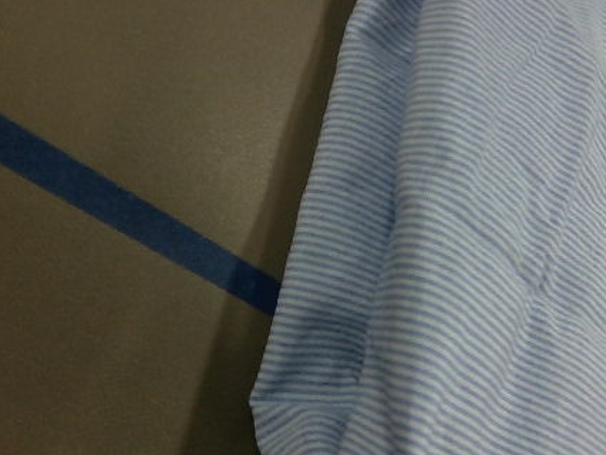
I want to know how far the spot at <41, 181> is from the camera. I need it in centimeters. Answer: 15.6 centimeters
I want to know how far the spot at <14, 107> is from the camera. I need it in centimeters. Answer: 15.4 centimeters
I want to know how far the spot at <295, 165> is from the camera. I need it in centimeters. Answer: 19.5 centimeters
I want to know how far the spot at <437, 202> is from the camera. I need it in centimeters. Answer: 18.0 centimeters
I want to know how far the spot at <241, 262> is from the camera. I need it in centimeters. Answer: 18.2 centimeters
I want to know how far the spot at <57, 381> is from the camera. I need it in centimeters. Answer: 15.4 centimeters
